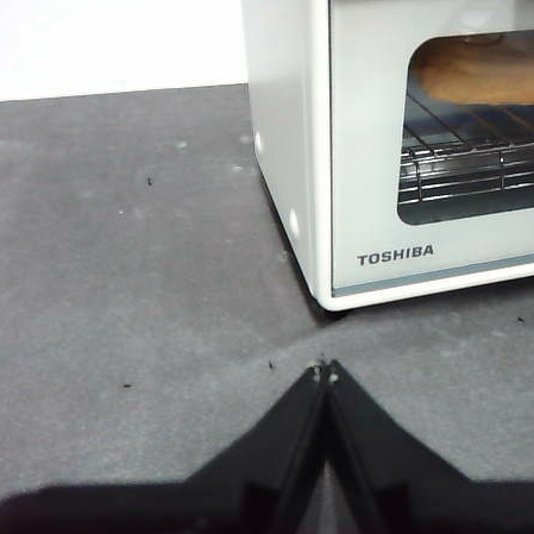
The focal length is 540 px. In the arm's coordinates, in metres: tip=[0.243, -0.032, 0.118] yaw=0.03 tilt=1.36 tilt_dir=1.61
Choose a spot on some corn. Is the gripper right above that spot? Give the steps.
Corn: pixel (521, 77)
Where the gripper would land: below the picture
Gap right in the picture: about 0.121 m
Gap up in the picture: about 0.261 m
Picture right, in the arm's axes = (cos(yaw), sin(yaw)) = (cos(0.03), sin(0.03)) = (1.000, 0.030)
Picture up, in the arm's axes = (-sin(yaw), cos(yaw)) = (-0.030, 1.000)
Move = gap right * picture right + gap up * picture up = 0.121 * (1.000, 0.030) + 0.261 * (-0.030, 1.000) = (0.113, 0.265) m
Goal = tip + move = (0.243, -0.032) + (0.113, 0.265) = (0.356, 0.233) m
Distance to move = sqrt(0.113^2 + 0.265^2) = 0.288 m
Lined up (within 0.02 m)? 0.288 >= 0.02, so no
